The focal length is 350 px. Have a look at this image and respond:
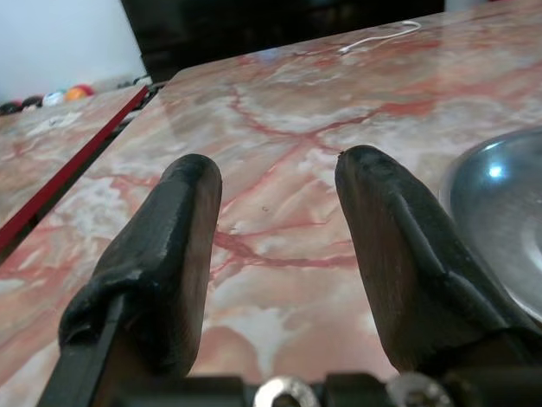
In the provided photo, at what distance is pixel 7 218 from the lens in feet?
1.360

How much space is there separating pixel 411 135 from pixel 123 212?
29.7 centimetres

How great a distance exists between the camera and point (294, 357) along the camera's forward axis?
0.595 feet

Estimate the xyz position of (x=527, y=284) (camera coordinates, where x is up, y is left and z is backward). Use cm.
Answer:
(-4.2, -13.4, -18.1)

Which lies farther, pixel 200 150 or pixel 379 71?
pixel 379 71

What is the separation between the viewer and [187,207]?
0.223ft

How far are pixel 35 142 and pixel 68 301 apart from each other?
1.731 ft

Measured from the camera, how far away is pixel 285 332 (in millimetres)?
194

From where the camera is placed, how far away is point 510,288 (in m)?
0.177

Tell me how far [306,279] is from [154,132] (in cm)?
37.9

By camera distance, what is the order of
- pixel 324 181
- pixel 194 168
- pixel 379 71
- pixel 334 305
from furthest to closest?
1. pixel 379 71
2. pixel 324 181
3. pixel 334 305
4. pixel 194 168

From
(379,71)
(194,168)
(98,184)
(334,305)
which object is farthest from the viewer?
(379,71)

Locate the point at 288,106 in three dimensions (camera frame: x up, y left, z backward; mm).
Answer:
(137, -24, -488)

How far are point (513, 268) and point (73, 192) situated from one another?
0.419m

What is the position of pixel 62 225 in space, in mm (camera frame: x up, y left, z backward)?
(-22, 208, -345)

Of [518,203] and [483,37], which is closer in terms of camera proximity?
[518,203]

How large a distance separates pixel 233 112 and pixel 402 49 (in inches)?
13.02

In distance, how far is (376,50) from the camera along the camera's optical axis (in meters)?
0.638

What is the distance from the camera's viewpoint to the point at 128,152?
1.528 feet

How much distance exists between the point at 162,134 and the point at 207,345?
0.369 m

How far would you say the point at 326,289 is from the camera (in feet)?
0.702

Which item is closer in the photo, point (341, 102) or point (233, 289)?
point (233, 289)

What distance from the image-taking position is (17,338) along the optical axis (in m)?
0.234
